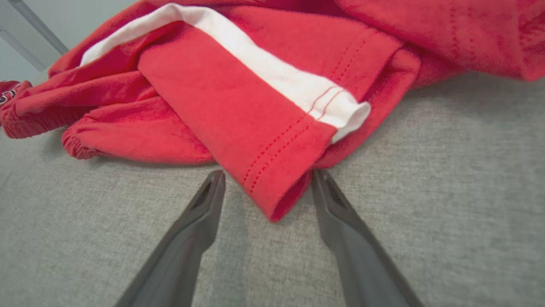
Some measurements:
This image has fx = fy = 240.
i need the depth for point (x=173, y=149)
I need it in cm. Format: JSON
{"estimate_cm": 13.3}

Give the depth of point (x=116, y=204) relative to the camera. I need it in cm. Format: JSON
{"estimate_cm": 13.3}

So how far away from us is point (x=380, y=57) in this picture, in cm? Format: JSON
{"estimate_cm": 10.5}

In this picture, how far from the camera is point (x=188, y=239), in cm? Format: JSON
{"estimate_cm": 7.2}

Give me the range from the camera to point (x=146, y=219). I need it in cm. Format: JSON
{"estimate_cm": 12.1}

